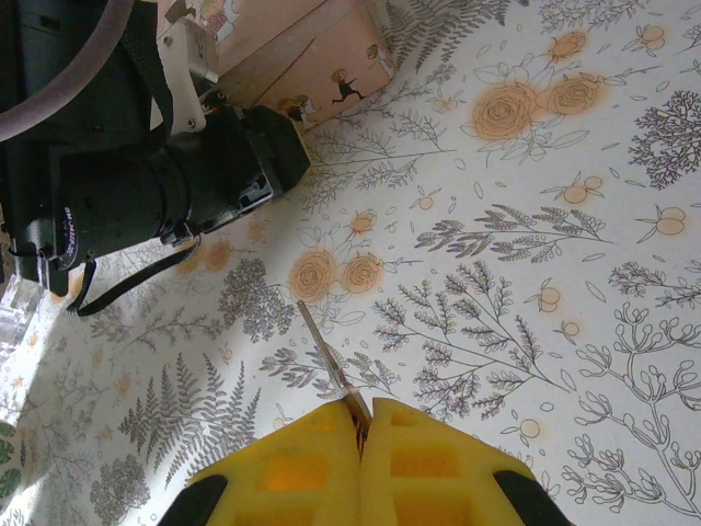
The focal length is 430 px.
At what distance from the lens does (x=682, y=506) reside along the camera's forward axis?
178 mm

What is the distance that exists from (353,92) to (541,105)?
0.140 meters

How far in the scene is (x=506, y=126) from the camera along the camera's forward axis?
275 millimetres

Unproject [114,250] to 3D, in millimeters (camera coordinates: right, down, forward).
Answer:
(-120, -6, 213)

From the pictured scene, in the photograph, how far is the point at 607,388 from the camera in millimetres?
204

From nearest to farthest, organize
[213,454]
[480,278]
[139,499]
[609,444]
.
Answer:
[609,444] → [480,278] → [213,454] → [139,499]

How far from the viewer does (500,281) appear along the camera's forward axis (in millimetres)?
246

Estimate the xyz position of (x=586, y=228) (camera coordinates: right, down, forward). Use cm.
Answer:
(12.7, -1.9, 23.2)

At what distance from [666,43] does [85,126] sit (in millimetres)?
304

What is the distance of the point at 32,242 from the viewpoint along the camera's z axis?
0.629 ft

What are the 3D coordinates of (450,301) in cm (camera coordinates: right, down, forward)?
(5.8, 2.4, 25.7)

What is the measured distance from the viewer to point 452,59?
1.032 ft

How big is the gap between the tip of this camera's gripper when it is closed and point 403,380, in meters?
0.168

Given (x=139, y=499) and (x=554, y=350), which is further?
(x=139, y=499)

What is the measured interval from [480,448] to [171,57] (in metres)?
0.290

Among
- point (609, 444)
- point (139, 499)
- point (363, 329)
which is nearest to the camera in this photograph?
point (609, 444)

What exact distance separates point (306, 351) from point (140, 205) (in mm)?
144

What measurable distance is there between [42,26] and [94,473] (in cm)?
35.8

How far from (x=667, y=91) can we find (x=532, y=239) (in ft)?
0.355

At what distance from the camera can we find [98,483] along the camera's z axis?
1.174ft

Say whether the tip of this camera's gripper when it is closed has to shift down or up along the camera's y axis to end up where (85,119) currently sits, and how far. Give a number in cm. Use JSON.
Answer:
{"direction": "up", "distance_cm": 9.3}

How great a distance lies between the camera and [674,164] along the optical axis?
220 mm

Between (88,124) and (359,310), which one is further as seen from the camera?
(359,310)

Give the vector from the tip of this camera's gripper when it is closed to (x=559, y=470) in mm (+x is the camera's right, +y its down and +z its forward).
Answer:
(97, 64, 110)

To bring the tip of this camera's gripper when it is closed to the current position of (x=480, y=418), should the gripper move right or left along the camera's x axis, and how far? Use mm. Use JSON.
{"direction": "right", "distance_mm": 67}

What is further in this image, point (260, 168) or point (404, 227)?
point (404, 227)

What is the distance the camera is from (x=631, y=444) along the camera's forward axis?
0.192m
